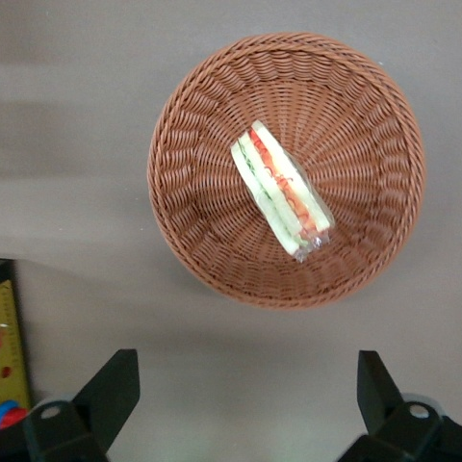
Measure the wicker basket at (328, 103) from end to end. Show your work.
Actual size ≈ 28.9 cm
Edge pixels: (148, 170), (423, 170)
Size in pixels = 423 − 148 = 275 px
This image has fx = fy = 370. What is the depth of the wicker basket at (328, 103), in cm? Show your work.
Distance = focal length × actual size / size in pixels = 370 × 28.9 / 275 = 38.9 cm
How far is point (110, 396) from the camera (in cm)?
12.2
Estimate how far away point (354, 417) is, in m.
0.549
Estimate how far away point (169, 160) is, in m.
0.401
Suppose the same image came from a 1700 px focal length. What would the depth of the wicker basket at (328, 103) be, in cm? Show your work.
Distance = focal length × actual size / size in pixels = 1700 × 28.9 / 275 = 178.7 cm
